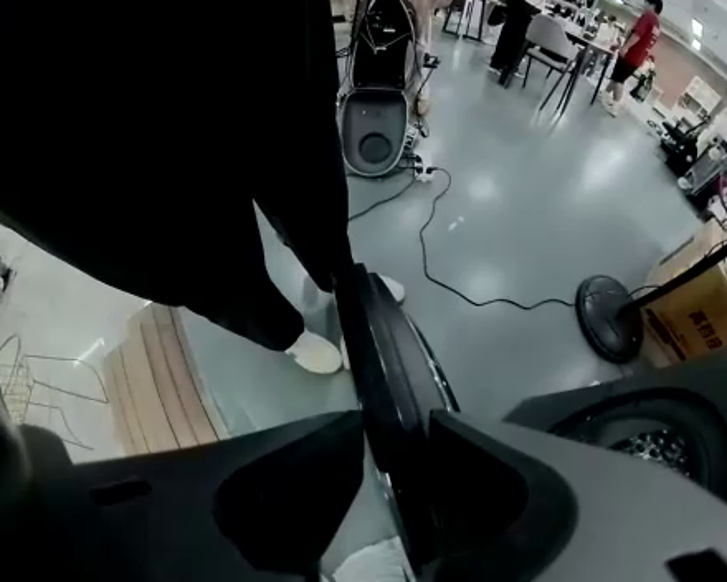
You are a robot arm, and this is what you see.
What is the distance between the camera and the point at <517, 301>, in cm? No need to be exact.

Approximately 88 cm.

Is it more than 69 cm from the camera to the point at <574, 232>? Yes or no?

Yes.

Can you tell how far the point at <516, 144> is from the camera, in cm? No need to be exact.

About 134 cm.

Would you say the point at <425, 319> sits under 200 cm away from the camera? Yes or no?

Yes.

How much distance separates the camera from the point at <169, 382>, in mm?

Maybe 862 mm.

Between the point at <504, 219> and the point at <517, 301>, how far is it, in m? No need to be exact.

Roughly 0.44 m.

